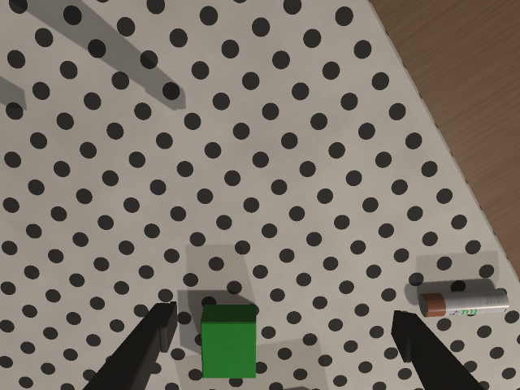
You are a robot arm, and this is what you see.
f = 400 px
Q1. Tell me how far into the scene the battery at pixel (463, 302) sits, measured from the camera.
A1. 24.6 centimetres

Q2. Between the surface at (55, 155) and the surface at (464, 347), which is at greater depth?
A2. The surface at (464, 347)

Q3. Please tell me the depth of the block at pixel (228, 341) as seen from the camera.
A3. 24.4 centimetres

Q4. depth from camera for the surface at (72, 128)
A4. 22.8 centimetres

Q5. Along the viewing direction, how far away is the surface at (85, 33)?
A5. 21.4 centimetres

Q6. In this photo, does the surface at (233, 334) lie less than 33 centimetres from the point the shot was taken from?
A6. Yes

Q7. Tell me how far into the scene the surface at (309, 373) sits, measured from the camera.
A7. 27.5 centimetres

